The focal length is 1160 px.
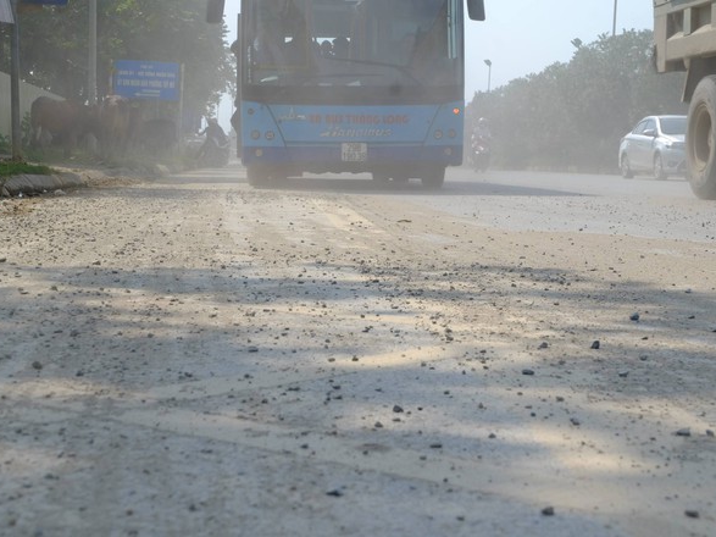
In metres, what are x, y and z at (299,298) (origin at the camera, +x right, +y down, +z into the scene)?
(-0.29, 0.15, 5.78)

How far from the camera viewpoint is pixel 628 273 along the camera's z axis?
700 centimetres

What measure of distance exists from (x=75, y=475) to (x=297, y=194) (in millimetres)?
12814

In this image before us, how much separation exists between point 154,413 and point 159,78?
46.6 meters

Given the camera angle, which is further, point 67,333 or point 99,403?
point 67,333

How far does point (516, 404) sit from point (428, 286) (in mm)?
2700

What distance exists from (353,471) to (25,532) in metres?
0.84

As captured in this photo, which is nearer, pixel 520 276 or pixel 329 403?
pixel 329 403

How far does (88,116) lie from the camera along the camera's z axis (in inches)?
1153

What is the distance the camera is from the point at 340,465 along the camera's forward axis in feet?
9.86

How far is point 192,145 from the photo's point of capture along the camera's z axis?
47.4 meters

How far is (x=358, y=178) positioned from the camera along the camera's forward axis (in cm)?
2477

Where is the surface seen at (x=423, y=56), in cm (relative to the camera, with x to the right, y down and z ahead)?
(102, -327, 1787)

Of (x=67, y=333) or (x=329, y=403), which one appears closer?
(x=329, y=403)

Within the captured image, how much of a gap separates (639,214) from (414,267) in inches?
243

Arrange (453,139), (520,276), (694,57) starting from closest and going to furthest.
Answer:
(520,276) → (694,57) → (453,139)

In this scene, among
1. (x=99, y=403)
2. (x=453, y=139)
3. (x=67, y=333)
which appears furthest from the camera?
(x=453, y=139)

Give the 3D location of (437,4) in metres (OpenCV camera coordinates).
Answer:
(1.23, -4.08, 17.88)

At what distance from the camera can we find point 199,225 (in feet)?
32.8

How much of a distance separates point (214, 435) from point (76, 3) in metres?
34.8

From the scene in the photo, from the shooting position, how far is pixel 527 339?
4749 millimetres

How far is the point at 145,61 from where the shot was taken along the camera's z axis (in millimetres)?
47883

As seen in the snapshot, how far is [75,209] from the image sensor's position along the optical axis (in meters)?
12.0
